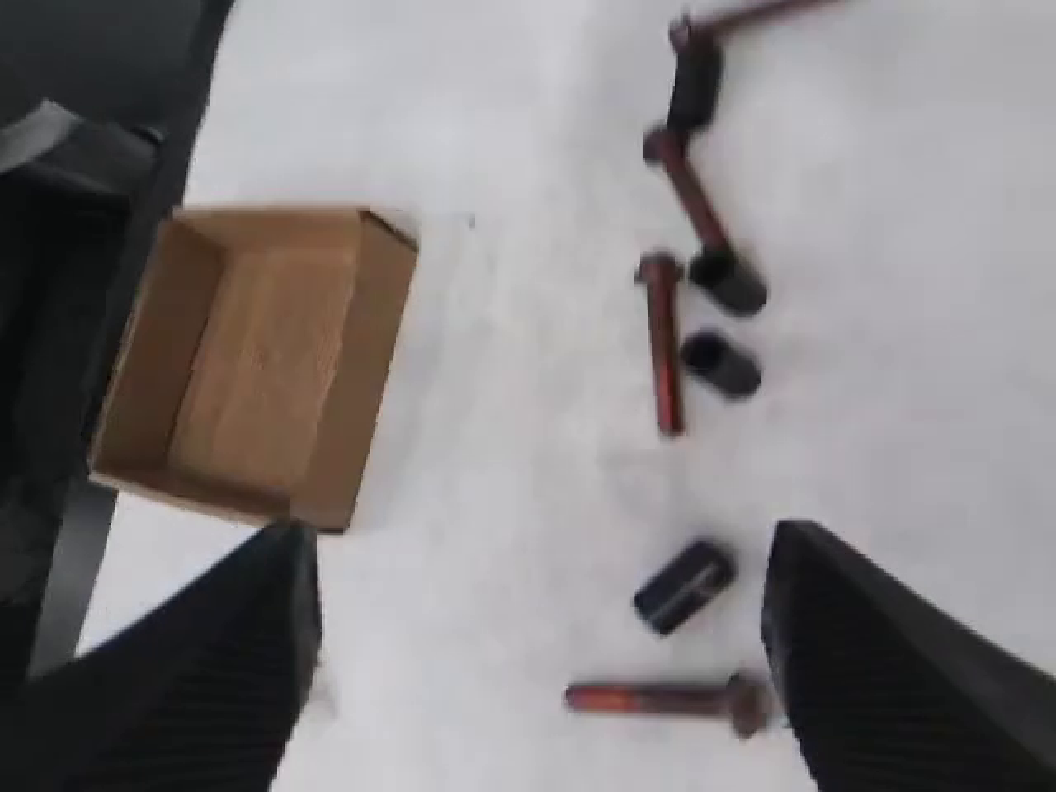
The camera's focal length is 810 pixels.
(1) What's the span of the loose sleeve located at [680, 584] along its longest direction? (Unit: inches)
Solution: 1.5 inches
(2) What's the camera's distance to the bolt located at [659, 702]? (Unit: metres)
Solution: 0.275 metres
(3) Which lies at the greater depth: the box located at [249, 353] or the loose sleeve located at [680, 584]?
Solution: the box
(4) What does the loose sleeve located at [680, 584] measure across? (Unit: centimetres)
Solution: 1.7 centimetres
